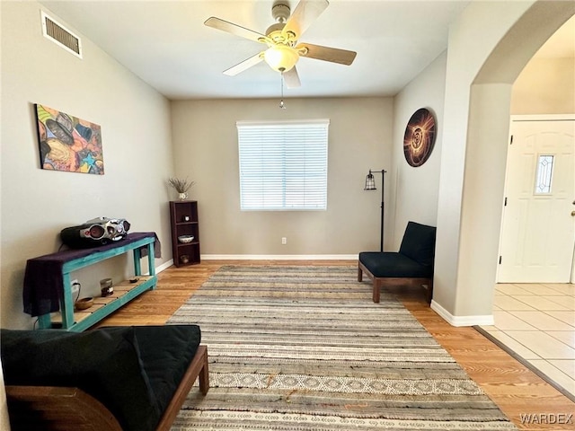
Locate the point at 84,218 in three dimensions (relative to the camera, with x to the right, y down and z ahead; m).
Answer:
(-2.00, 0.03, 2.33)

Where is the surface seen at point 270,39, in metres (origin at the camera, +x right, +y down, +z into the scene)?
(-0.13, -1.33, 1.78)

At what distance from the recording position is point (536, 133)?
2.83m

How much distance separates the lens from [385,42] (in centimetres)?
242

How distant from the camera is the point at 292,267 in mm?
3789

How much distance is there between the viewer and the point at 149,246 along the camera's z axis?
9.40 feet

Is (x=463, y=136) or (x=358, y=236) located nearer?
(x=463, y=136)

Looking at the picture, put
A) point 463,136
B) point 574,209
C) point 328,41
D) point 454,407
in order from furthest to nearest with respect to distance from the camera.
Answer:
point 574,209
point 328,41
point 463,136
point 454,407

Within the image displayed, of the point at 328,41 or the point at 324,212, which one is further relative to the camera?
the point at 324,212

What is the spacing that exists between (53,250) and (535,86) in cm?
528

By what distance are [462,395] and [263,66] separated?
3452 mm

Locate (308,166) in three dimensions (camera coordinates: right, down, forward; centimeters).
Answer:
(36, -84, 403)

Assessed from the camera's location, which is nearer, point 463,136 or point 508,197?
point 463,136

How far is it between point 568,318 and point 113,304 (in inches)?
169

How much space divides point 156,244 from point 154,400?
2.38 metres

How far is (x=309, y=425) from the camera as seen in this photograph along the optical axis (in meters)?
1.24

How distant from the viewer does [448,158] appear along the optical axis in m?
2.21

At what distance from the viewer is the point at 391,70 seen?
9.79ft

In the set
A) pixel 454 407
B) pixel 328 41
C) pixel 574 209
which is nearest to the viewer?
pixel 454 407

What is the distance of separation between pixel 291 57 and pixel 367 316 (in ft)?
7.82

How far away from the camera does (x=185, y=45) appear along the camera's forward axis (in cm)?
244

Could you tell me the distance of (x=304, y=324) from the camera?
2.19 meters

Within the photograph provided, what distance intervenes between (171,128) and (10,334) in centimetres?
382
